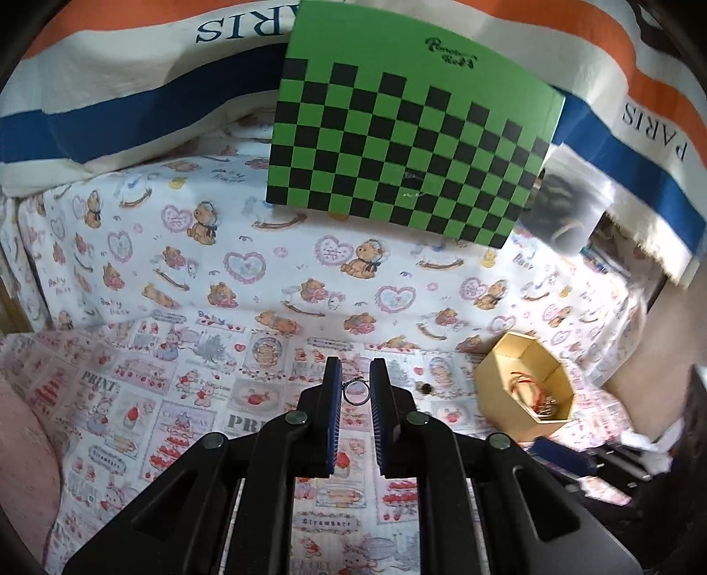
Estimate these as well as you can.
Input: For this image, is the camera closer to the spot at <504, 431> or not, when compared with the spot at <333, 82>? Format: JSON
Output: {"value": false}
Input: is the camera less than 2 inches away from the green checkered board seen at <407, 146>
Format: JSON
Output: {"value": false}
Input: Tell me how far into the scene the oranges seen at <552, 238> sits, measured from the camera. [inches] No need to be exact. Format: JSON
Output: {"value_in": null}
